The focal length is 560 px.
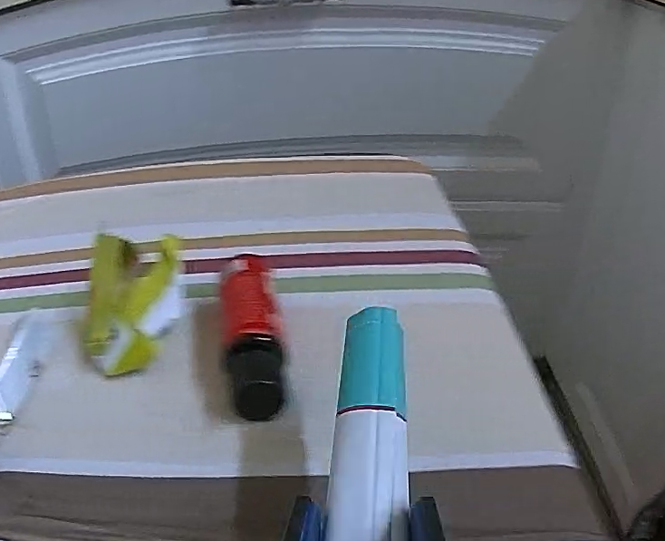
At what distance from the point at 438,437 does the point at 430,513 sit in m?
0.070

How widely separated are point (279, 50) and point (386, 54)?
119 millimetres

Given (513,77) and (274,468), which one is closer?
(274,468)

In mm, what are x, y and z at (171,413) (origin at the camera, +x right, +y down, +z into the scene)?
(-56, 47, 182)

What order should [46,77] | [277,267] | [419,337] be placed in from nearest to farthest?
1. [419,337]
2. [277,267]
3. [46,77]

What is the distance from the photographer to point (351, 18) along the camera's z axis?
1.901 ft

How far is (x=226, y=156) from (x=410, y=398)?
535 mm

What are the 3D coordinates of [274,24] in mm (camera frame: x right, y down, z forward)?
(-66, -275, 575)

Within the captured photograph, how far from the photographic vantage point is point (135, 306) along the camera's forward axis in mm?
203

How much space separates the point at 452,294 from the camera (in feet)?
0.768

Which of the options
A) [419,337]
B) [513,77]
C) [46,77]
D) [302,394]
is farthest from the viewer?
[513,77]

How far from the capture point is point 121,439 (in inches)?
6.79

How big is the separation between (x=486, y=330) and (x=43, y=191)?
300 mm

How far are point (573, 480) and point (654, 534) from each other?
0.337ft

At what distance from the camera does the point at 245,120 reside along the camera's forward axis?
0.639m

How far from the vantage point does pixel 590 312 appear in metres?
0.759

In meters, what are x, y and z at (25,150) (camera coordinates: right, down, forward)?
(-0.381, -0.165, 0.617)

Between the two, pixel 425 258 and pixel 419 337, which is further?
pixel 425 258

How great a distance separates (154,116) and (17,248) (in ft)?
1.232

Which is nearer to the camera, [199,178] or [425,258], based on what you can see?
[425,258]

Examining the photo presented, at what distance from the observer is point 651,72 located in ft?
1.842

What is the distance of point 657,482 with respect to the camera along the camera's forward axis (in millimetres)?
582

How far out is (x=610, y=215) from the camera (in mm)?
687
